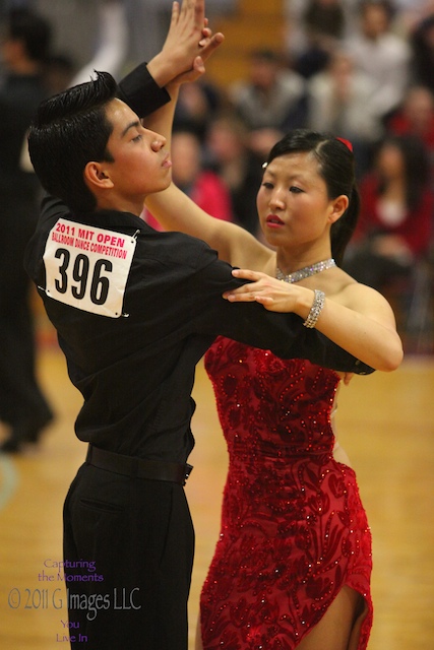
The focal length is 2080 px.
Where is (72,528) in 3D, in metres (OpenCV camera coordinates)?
(-0.34, 0.48, 4.95)

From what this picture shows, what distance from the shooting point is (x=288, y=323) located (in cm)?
471

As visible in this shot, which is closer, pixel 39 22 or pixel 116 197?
pixel 116 197

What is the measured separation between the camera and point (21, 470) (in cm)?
1141

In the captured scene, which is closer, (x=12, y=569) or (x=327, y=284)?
(x=327, y=284)

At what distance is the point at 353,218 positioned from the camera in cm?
593

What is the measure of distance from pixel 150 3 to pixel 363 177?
5897 mm

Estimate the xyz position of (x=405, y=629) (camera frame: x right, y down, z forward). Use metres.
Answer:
(0.69, 1.12, 7.67)

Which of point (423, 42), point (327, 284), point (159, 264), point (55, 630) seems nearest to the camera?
point (159, 264)

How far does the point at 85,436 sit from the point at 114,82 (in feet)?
2.76

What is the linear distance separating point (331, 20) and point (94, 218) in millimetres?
16720

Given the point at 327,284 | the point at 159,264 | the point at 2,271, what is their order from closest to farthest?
the point at 159,264
the point at 327,284
the point at 2,271

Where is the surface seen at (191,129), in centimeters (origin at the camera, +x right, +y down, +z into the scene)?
(-22, -169, 1798)

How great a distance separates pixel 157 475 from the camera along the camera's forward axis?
4.71m

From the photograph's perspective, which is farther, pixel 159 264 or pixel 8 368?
pixel 8 368

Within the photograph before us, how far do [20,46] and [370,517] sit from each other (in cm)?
367

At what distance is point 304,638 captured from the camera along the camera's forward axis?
5.42 meters

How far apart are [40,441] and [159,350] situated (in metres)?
7.75

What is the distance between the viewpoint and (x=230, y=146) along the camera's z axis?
1911 cm

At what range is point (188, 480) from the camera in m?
11.1

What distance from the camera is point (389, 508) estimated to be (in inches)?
404

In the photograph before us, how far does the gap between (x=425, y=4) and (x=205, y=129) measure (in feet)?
11.5

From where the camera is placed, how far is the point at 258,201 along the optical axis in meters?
5.63
